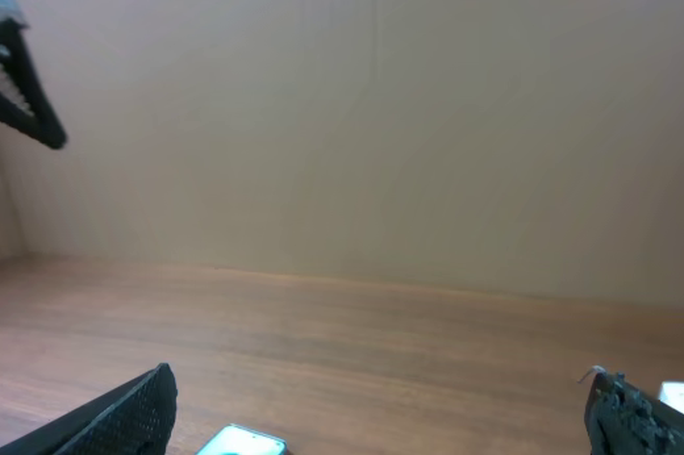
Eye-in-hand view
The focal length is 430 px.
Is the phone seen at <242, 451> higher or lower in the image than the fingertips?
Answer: lower
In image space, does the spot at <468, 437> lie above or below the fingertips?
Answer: below
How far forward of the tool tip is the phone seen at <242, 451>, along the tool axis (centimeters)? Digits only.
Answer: 17.4
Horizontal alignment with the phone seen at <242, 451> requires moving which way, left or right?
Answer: left
